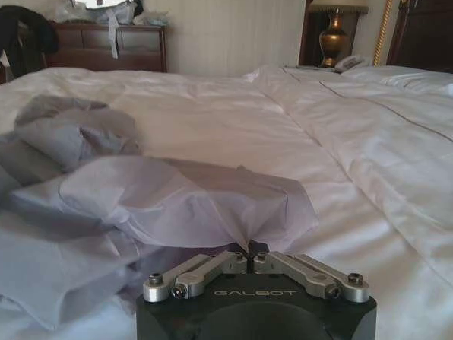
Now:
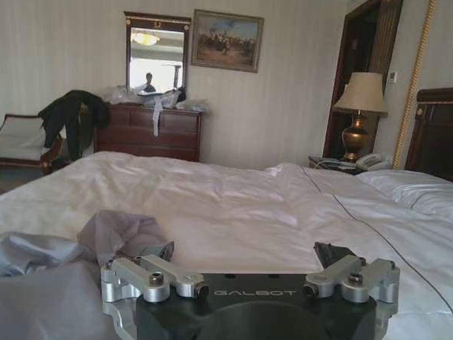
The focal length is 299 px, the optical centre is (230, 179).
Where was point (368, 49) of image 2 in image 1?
out of view
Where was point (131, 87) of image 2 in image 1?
[77, 0]
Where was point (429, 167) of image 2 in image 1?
[412, 61]
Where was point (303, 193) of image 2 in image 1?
[287, 84]
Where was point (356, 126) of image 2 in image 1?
[334, 27]
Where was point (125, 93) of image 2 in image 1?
[71, 8]
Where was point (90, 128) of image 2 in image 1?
[37, 53]
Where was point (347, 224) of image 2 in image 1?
[340, 100]
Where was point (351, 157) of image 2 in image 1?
[329, 62]
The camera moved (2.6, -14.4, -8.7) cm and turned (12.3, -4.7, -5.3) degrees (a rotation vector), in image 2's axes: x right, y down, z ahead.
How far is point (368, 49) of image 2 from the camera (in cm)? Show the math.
In image 1: out of view, so can't triangulate
Depth: about 343.5 cm
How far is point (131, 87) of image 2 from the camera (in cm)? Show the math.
In image 1: (77, 0)
Lens distortion: small
Corrected for the turn = (77, 0) rotated by (-12.3, 4.7, 5.3) degrees = (132, 72)
Disparity in y = 72 - 87 = -15 px
Pixels from centre = 72 - 179 = -107 px
Depth = (focal length * move down - pixels from centre * move ahead) / disparity = (299 * (-14.4) - (-107) * (-8.7)) / (-15) = (-4305.6 - 930.9) / (-15) = -5236.5 / (-15) = 349.1 cm
